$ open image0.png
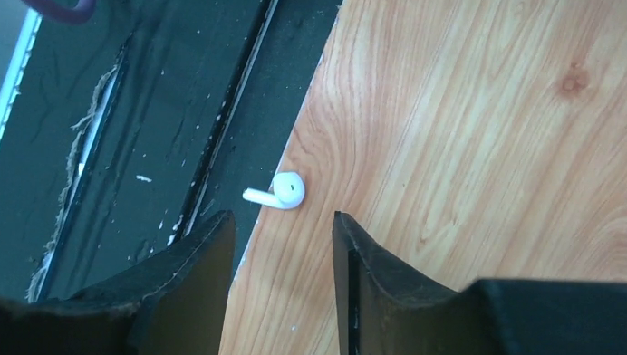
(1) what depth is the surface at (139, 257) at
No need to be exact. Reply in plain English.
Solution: Approximately 209 millimeters.
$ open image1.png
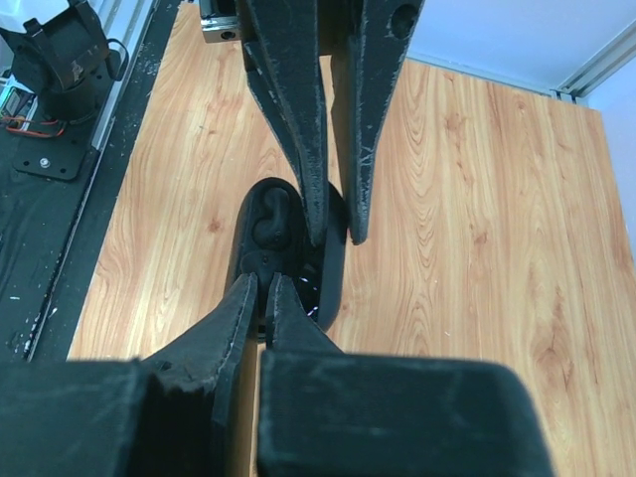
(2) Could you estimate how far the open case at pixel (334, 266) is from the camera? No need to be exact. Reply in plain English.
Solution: The open case at pixel (334, 266) sits about 155 millimeters away.
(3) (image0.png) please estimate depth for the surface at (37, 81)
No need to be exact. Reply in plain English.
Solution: About 209 millimeters.
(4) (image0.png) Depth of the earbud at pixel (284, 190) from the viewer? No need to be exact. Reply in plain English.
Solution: Around 195 millimeters.
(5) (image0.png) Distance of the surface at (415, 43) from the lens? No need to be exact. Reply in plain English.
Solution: It's roughly 192 millimeters from the lens.
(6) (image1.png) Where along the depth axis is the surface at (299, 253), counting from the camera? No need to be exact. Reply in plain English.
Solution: I'd estimate 162 millimeters.
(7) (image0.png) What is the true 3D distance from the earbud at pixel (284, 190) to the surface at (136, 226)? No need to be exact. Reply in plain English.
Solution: About 86 millimeters, straight-line.
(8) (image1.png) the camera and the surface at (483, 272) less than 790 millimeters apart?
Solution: yes
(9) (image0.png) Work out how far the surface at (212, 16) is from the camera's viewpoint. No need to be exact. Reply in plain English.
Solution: 203 millimeters.
